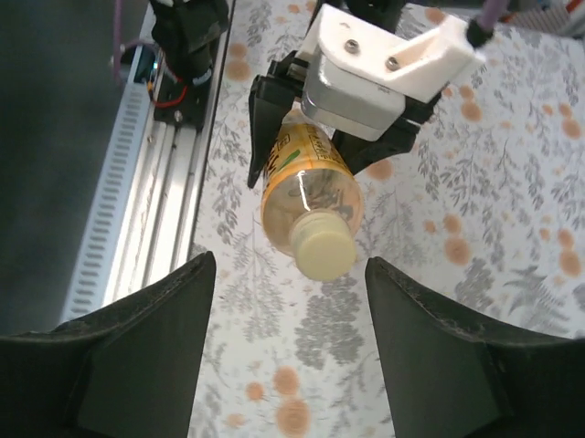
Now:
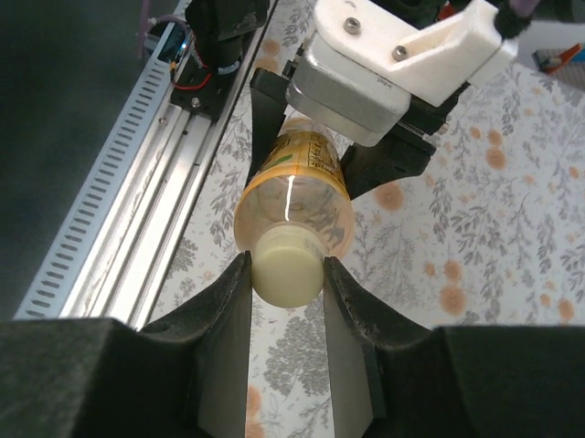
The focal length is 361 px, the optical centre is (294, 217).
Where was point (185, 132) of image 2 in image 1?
[174, 146]
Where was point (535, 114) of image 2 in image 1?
[500, 62]
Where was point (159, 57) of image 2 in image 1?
[135, 80]
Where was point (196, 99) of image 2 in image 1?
[178, 113]
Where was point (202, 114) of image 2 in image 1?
[186, 126]
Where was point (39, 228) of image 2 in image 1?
[58, 262]
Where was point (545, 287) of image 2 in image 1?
[542, 222]
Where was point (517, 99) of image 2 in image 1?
hidden
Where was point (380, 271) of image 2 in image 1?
[384, 238]
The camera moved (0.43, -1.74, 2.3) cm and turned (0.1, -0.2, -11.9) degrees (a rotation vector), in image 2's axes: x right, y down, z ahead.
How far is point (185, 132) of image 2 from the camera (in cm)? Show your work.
In image 1: (174, 146)
Lens distortion: small
Corrected for the turn = (174, 146) rotated by (-0.1, 0.2, 11.9) degrees = (193, 124)
Parallax in x = 193 − 185 = 8 px, too small to triangulate
Depth ≈ 48.7 cm
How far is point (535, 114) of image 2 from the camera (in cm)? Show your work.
In image 1: (500, 62)
Lens distortion: small
Corrected for the turn = (500, 62) rotated by (-0.1, 0.2, 11.9) degrees = (529, 108)
Parallax in x = 529 − 535 = -6 px, too small to triangulate
Depth ≈ 65.4 cm
